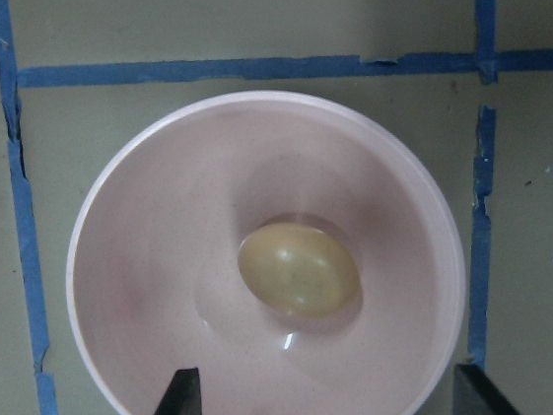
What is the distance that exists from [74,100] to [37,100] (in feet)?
0.060

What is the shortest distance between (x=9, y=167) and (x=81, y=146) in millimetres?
39

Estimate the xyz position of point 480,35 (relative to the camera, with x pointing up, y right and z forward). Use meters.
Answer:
(0.083, 0.098, 0.220)

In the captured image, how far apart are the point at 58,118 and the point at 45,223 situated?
5.4 centimetres

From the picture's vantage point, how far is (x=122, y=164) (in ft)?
0.552

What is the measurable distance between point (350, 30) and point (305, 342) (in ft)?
0.511

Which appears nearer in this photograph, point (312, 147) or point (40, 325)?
point (312, 147)

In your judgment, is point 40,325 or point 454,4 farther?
point 40,325

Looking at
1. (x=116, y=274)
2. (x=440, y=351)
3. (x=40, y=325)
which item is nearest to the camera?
(x=440, y=351)

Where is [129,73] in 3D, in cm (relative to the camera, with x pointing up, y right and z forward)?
(6.6, -7.2, 22.9)

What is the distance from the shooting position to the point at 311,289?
0.677ft

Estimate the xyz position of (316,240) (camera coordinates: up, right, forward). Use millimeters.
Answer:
(-15, 18, 206)

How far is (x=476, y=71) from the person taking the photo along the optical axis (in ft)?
0.731

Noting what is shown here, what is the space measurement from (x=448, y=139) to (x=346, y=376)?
126 millimetres

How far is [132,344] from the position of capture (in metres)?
0.197

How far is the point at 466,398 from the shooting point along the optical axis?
134mm

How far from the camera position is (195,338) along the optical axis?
0.226 metres

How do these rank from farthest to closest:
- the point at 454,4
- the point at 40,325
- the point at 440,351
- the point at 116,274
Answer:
the point at 40,325, the point at 454,4, the point at 116,274, the point at 440,351

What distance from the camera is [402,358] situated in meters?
0.189

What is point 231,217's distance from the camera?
22.9 cm

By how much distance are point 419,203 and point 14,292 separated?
0.213m

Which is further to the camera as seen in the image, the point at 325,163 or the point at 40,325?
the point at 40,325

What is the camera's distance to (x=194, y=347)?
0.223m
